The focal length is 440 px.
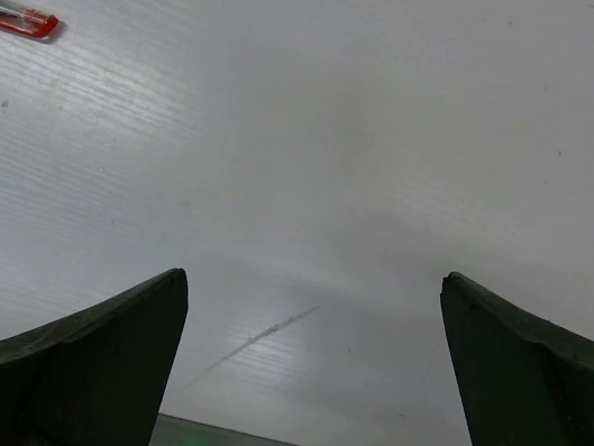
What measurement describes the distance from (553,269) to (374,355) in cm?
13.0

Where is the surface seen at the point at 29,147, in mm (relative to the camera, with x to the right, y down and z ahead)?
(-134, -38, 231)

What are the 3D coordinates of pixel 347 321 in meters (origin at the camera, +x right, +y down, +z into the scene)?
(0.031, 0.059, 0.263)

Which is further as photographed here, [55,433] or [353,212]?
[353,212]

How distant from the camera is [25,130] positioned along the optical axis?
22.9cm

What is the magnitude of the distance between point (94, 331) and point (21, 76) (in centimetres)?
18.5

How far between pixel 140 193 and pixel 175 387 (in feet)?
0.37

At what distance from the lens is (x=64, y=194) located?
23.6 cm

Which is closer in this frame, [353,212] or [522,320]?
[522,320]

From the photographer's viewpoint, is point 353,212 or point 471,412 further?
point 353,212

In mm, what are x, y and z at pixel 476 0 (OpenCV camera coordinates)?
(104, -129, 246)

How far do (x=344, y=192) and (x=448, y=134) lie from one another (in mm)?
72

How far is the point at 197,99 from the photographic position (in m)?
0.24

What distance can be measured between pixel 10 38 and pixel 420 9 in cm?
21.2

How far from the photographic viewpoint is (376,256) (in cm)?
26.0

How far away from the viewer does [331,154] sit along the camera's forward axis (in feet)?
0.81

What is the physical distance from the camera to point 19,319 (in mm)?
242

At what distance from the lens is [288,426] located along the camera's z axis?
26.8cm

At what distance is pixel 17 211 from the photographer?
0.23 m

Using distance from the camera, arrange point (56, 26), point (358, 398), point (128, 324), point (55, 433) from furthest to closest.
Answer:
point (358, 398)
point (56, 26)
point (128, 324)
point (55, 433)

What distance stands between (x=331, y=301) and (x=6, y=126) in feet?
0.63

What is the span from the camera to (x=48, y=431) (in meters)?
0.08

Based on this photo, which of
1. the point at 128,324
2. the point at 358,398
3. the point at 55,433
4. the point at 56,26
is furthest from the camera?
the point at 358,398
